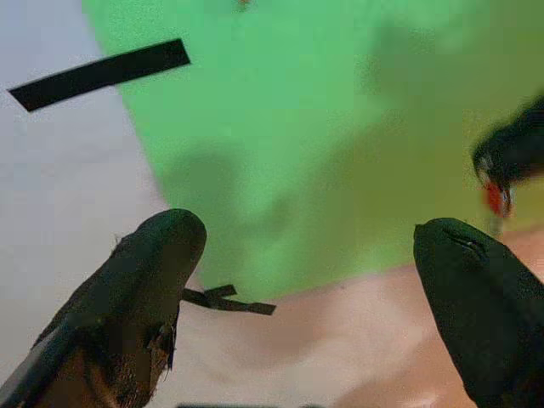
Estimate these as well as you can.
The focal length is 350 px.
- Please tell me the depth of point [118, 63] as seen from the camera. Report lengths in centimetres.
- Roughly 22.3 centimetres from the viewpoint.
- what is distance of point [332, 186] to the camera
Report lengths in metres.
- Looks like 0.303 metres.
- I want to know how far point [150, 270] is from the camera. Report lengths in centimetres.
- Looks like 7.0 centimetres.
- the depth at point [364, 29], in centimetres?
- Point [364, 29] sits about 24.0 centimetres away.
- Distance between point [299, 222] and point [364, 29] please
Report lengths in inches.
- I get 6.4 inches.
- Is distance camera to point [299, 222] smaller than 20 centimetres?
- no
